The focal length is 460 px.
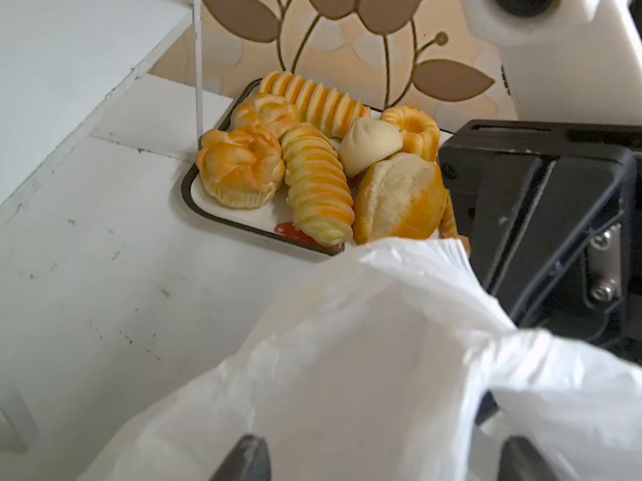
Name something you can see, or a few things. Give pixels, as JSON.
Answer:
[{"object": "white plastic bag", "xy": [355, 353]}]

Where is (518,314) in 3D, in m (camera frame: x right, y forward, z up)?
(0.055, 0.121, -0.019)

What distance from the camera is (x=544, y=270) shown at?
0.12 meters

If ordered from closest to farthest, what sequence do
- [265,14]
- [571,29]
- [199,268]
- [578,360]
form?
[578,360], [571,29], [199,268], [265,14]

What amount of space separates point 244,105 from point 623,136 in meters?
0.45

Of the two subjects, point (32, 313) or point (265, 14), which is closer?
point (32, 313)

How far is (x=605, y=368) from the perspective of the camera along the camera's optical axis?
86 millimetres

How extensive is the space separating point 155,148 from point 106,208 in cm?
9.2

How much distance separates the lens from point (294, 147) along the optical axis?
0.49 metres

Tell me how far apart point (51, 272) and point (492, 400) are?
0.41 m

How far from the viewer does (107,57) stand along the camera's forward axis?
332mm

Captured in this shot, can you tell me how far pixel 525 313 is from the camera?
0.398ft

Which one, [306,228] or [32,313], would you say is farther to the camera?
[306,228]

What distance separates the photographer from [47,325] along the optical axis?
1.263 feet

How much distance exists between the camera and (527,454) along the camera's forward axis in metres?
0.08

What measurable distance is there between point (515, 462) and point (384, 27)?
1.873 ft

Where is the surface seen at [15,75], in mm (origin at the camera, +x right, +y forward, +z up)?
(-183, 303, 96)

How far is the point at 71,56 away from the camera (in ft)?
1.07
